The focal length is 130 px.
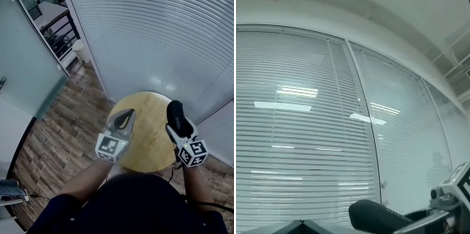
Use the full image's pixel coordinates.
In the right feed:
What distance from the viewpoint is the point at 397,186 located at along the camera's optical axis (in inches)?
28.22

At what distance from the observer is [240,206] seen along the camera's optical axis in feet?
0.85

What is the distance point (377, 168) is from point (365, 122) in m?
0.27

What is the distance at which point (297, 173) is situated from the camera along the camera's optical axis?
44.6 centimetres

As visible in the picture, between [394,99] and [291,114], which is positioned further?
[394,99]

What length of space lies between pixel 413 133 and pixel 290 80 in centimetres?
95.8

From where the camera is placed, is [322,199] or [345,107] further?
[345,107]

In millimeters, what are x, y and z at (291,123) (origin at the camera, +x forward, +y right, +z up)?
(535, -273, -19)

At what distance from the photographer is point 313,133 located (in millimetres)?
574

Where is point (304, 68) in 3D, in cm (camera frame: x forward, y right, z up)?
(75.0, -26.9, 30.7)

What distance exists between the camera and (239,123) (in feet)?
1.31

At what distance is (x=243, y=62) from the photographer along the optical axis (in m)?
0.55

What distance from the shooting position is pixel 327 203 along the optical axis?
0.46 m

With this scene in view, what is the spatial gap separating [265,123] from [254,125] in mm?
51

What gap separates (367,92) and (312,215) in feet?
2.70

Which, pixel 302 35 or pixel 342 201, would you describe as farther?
pixel 302 35

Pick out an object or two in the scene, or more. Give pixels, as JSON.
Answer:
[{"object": "case", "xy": [382, 217]}]

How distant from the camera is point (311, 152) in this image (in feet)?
1.72
